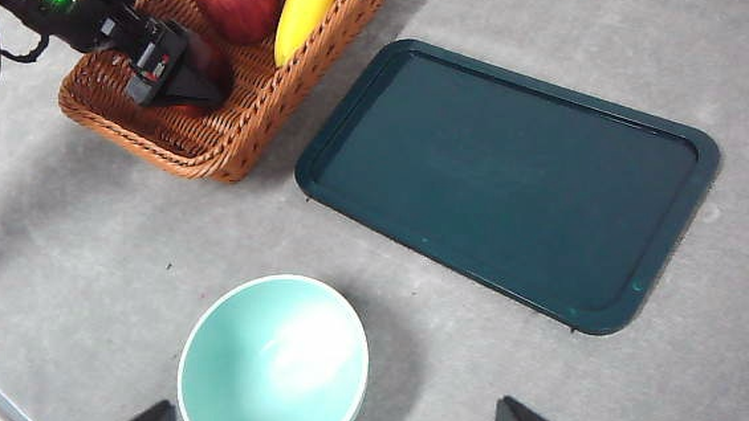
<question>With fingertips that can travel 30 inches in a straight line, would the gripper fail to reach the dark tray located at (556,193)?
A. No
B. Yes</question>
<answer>A. No</answer>
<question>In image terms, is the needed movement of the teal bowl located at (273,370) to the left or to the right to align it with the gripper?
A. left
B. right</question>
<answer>B. right</answer>
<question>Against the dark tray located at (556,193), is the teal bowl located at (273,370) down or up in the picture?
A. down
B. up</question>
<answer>A. down</answer>
